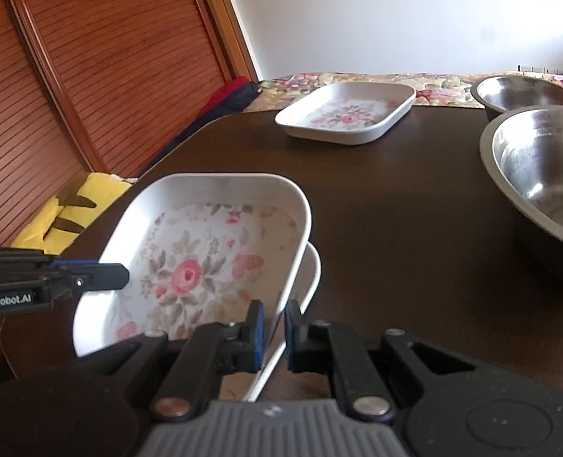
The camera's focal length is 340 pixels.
Which one is closer up, the spot at column 446, row 112 or the spot at column 48, row 360? the spot at column 48, row 360
Measure the straight-line distance from the spot at column 439, row 355 to the spot at column 525, row 323. No need to be exact. about 12 centimeters
At which pixel can you see the smaller bowl, and how far away, in cm? column 523, row 95, 27 centimeters
